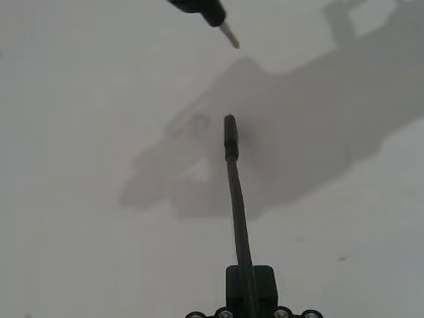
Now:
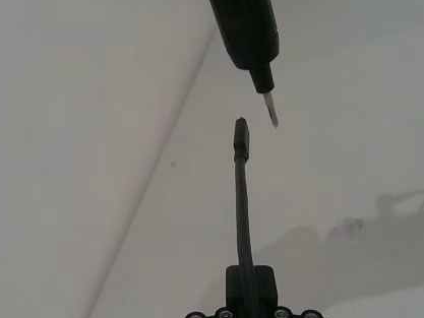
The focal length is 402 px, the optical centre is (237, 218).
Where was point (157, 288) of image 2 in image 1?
out of view
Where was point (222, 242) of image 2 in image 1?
[48, 160]
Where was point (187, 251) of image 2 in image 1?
[11, 176]
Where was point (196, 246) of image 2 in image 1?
[21, 168]
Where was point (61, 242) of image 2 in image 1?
out of view
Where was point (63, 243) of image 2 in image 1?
out of view
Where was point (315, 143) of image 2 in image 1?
[155, 11]
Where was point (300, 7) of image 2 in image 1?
out of view
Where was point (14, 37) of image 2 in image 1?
out of view
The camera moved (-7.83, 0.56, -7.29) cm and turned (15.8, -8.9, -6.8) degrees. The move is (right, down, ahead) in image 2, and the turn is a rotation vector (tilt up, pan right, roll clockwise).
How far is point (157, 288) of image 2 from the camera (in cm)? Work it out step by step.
Same point in image 1: out of view, so can't triangulate
Depth by eye: about 41.1 cm
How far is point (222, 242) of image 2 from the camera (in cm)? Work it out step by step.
Same point in image 1: (48, 160)
Lens distortion: small
With the camera's turn undone = (48, 160) rotated by (-15.8, 8.9, 6.8) degrees = (122, 255)
Parallax in x = 122 - 222 = -100 px
Pixels from centre = 122 - 237 = -115 px
Depth = (focal length * move right - pixels from centre * move ahead) / parallax = (402 * (-7.83) - (-115) * (-7.29)) / (-100) = (-3147.66 - 838.35) / (-100) = -3986.01 / (-100) = 39.9 cm
